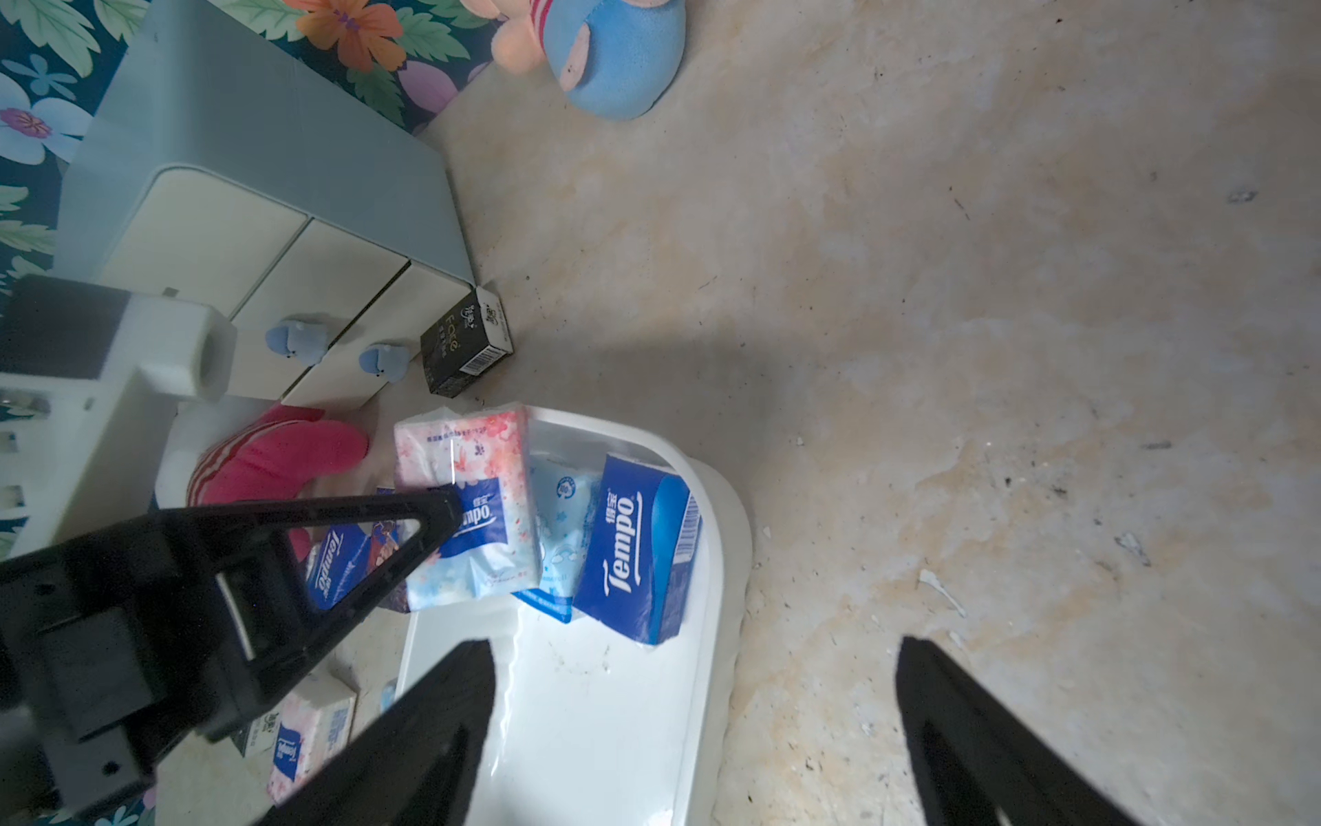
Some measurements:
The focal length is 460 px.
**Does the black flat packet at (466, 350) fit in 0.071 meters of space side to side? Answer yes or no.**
yes

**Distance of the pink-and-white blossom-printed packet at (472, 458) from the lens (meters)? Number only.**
0.191

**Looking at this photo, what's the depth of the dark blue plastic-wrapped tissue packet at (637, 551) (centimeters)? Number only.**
20.3

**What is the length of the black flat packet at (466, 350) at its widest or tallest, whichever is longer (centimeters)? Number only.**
7.0

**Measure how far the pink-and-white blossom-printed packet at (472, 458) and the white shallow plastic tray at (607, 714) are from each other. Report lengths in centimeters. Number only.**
15.5

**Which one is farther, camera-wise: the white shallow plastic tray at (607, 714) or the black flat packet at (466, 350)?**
black flat packet

